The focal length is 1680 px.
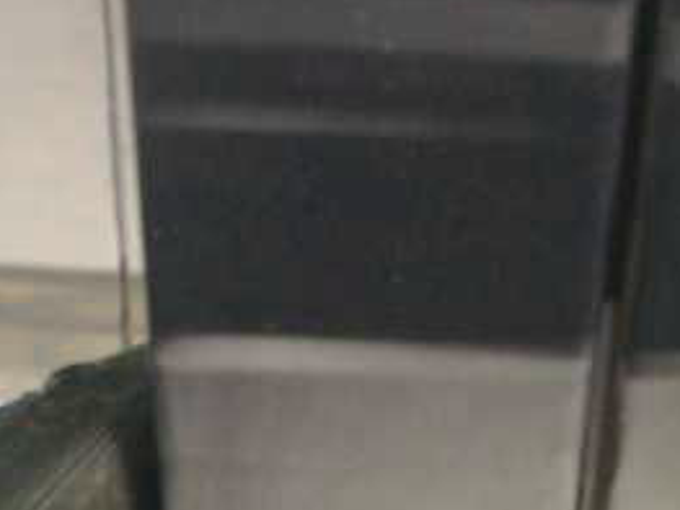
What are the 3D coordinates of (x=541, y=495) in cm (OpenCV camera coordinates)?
(1.4, 1.7, 11.7)

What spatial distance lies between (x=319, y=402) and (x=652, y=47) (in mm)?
34

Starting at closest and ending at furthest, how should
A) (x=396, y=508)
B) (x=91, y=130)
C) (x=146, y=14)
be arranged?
(x=146, y=14) < (x=396, y=508) < (x=91, y=130)

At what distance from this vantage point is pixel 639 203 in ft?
0.340

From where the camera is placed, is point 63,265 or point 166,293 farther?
point 63,265

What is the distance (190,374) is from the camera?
114 millimetres

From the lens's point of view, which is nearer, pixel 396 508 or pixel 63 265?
pixel 396 508

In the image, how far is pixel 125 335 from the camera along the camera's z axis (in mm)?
331

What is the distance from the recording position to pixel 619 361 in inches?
4.37

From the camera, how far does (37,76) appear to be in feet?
1.031

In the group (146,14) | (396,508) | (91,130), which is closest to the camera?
(146,14)

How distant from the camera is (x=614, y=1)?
9.5cm

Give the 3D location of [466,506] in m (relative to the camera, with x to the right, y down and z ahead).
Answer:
(0.009, 0.018, 0.118)

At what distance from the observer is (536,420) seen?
0.114 metres

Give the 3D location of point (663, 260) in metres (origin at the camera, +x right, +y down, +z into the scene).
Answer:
(0.020, 0.000, 0.105)

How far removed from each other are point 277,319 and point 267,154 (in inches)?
0.51

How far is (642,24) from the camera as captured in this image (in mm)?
97

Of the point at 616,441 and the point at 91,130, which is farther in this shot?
the point at 91,130

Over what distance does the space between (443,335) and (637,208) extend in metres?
0.016

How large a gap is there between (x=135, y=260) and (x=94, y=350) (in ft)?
0.070

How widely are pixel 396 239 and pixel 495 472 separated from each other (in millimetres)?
21

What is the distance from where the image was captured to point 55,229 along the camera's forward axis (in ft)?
1.067

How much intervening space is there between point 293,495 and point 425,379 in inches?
0.56
